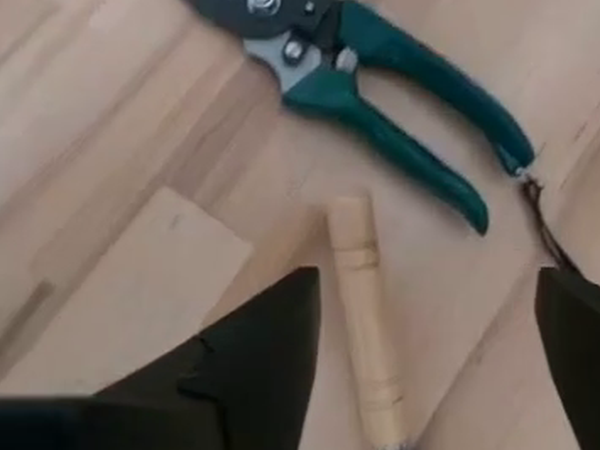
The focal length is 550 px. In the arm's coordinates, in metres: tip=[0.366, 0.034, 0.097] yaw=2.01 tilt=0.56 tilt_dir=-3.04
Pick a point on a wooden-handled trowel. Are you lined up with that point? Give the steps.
Wooden-handled trowel: at (365, 322)
Spot straight below the gripper: (363, 297)
Error right in the image ~ 0.002 m
Error up in the image ~ -0.008 m
Image right, in the arm's axes = (cos(yaw), sin(yaw)) = (cos(2.01), sin(2.01)) = (-0.425, 0.905)
Image up, in the arm's axes = (-sin(yaw), cos(yaw)) = (-0.905, -0.425)
Move = error right * image right + error up * image up = 0.002 * (-0.425, 0.905) + (-0.008) * (-0.905, -0.425) = (0.006, 0.005) m
Target = tip + move = (0.366, 0.034) + (0.006, 0.005) = (0.372, 0.039) m
Distance to move = sqrt(0.006**2 + 0.005**2) = 0.008 m
Lined up (within 0.02 m)? 0.008 < 0.02, so yes
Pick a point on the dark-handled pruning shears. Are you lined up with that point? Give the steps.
Dark-handled pruning shears: at (347, 68)
Spot straight below the gripper: (363, 297)
Error right in the image ~ -0.006 m
Error up in the image ~ 0.087 m
Image right, in the arm's axes = (cos(yaw), sin(yaw)) = (cos(2.01), sin(2.01)) = (-0.425, 0.905)
Image up, in the arm's axes = (-sin(yaw), cos(yaw)) = (-0.905, -0.425)
Move = error right * image right + error up * image up = -0.006 * (-0.425, 0.905) + 0.087 * (-0.905, -0.425) = (-0.076, -0.042) m
Target = tip + move = (0.366, 0.034) + (-0.076, -0.042) = (0.290, -0.008) m
Distance to move = sqrt((-0.076)**2 + (-0.042)**2) = 0.087 m
Lined up (within 0.02 m)? 0.087 >= 0.02, so no
